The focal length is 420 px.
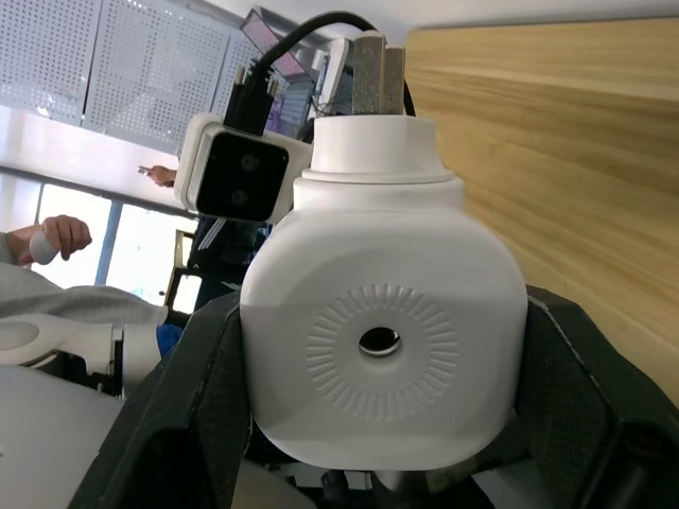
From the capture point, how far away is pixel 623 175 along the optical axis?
0.309 m

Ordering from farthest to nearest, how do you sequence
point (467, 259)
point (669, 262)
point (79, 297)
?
point (79, 297) > point (669, 262) > point (467, 259)

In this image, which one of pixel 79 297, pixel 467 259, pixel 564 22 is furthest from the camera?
pixel 79 297

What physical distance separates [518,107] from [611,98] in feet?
0.331

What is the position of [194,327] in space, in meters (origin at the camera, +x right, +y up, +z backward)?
(-0.027, -0.014, -0.078)

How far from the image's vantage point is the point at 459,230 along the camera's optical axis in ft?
0.251

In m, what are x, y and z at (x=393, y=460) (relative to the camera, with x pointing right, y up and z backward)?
(0.012, -0.045, -0.089)

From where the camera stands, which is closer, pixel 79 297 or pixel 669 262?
pixel 669 262

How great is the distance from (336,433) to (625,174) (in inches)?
12.71

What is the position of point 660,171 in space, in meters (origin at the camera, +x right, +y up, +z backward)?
(0.224, 0.056, -0.285)

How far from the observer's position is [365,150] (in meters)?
0.080

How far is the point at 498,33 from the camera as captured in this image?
46.5 cm

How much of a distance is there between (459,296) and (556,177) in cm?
34.2

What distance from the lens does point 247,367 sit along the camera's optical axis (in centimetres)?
8.4

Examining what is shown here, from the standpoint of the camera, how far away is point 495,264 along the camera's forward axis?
0.077 metres

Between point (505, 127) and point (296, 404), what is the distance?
42.3cm

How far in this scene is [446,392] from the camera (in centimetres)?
8.4

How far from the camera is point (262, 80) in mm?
199

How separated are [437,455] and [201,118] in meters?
0.181

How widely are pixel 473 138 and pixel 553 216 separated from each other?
155 millimetres

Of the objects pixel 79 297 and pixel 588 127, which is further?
pixel 79 297

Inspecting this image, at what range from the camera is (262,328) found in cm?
8.0
